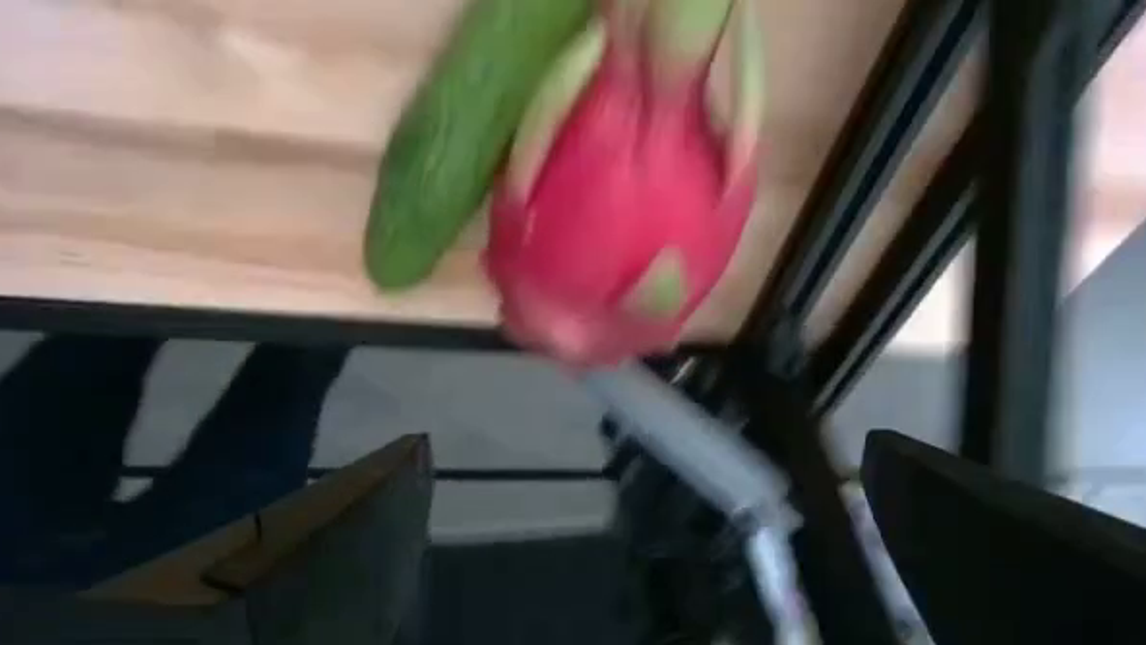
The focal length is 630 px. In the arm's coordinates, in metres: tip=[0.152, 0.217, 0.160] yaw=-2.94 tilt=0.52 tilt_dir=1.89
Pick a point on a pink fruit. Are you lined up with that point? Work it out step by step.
Pink fruit: pixel (622, 196)
Spot straight below the gripper: (609, 105)
Offset right in the image ~ 0.003 m
Offset up in the image ~ -0.024 m
Image right, in the arm's axes = (cos(yaw), sin(yaw)) = (cos(-2.94), sin(-2.94)) = (-0.980, -0.200)
Image up, in the arm's axes = (-sin(yaw), cos(yaw)) = (0.200, -0.980)
Move = offset right * image right + offset up * image up = 0.003 * (-0.980, -0.200) + (-0.024) * (0.200, -0.980) = (-0.008, 0.023) m
Goal = tip + move = (0.152, 0.217) + (-0.008, 0.023) = (0.144, 0.240) m
Length of the move = sqrt((-0.008)**2 + 0.023**2) = 0.024 m
Lined up (within 0.02 m)? 0.024 >= 0.02, so no
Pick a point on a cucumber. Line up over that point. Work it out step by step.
Cucumber: pixel (442, 161)
Spot straight below the gripper: (609, 105)
Offset right in the image ~ -0.056 m
Offset up in the image ~ -0.029 m
Image right, in the arm's axes = (cos(yaw), sin(yaw)) = (cos(-2.94), sin(-2.94)) = (-0.980, -0.200)
Image up, in the arm's axes = (-sin(yaw), cos(yaw)) = (0.200, -0.980)
Move = offset right * image right + offset up * image up = -0.056 * (-0.980, -0.200) + (-0.029) * (0.200, -0.980) = (0.049, 0.040) m
Goal = tip + move = (0.152, 0.217) + (0.049, 0.040) = (0.201, 0.257) m
Length of the move = sqrt(0.049**2 + 0.040**2) = 0.063 m
Already lined up (within 0.02 m)? 0.063 >= 0.02, so no
